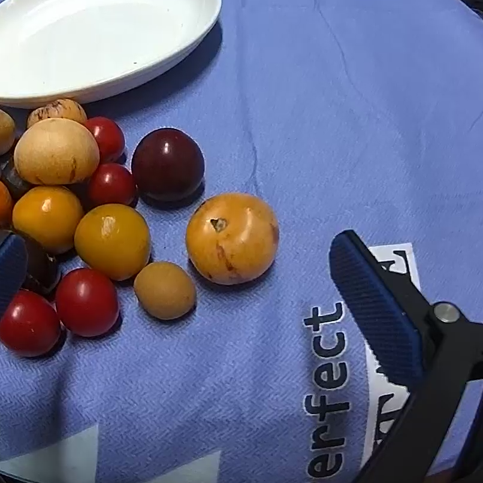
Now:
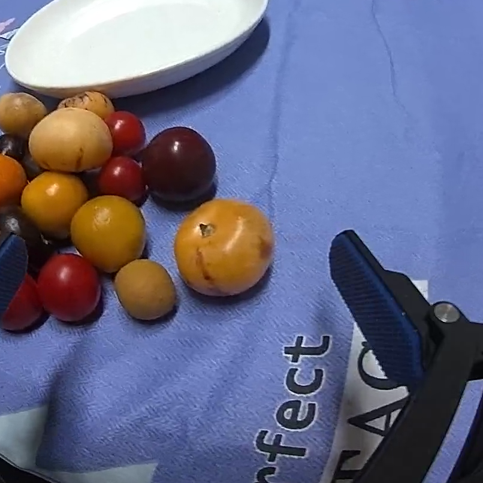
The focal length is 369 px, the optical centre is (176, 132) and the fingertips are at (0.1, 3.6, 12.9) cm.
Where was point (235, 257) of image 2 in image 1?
[253, 246]
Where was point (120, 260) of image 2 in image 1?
[134, 267]
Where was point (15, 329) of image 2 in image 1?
[39, 355]
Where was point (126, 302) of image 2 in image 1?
[151, 306]
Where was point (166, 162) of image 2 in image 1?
[159, 164]
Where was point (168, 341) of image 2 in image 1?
[197, 336]
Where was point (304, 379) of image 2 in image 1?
[329, 344]
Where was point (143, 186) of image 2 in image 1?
[134, 191]
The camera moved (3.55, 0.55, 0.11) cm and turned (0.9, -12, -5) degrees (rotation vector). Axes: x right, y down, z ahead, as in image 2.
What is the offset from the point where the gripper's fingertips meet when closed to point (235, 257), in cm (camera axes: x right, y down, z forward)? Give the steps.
In image 1: (253, 246)
Lens distortion: small
Without the rotation = (253, 246) rotated by (-0.9, 12, 5) degrees = (328, 271)
Parallax in x = 328 - 235 = 93 px
Pixels from centre = 328 - 176 = 152 px
Depth = (focal length × move right - pixels from centre × move ahead) / parallax = (369 × 3.55 - 152 × 0.11) / 93 = (1309.95 - 16.72) / 93 = 1293.23 / 93 = 13.9 cm
Right of the camera ≈ 2.3 cm
Down from the camera ≈ 5.0 cm
From the fingertips = (right, down, depth) - fingertips = (2.3, 5.0, 13.9) - (0.1, 3.6, 12.9) = (2.2, 1.4, 1.0) cm
If I closed now, would that point be between the fingertips? maybe
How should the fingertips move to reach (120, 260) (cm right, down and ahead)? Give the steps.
In image 1: (134, 267)
Lens distortion: small
Without the rotation = (134, 267) rotated by (-0.9, 12, 5) degrees = (200, 272)
Parallax in x = 200 - 120 = 80 px
Pixels from centre = 200 - 176 = 24 px
Depth = (focal length × move right - pixels from centre × move ahead) / parallax = (369 × 3.55 - 24 × 0.11) / 80 = (1309.95 - 2.64) / 80 = 1307.31 / 80 = 16.3 cm
Right of the camera ≈ -2.6 cm
Down from the camera ≈ 6.0 cm
From the fingertips = (right, down, depth) - fingertips = (-2.6, 6.0, 16.3) - (0.1, 3.6, 12.9) = (-2.7, 2.4, 3.4) cm
If I closed now, would that point be between the fingertips? no
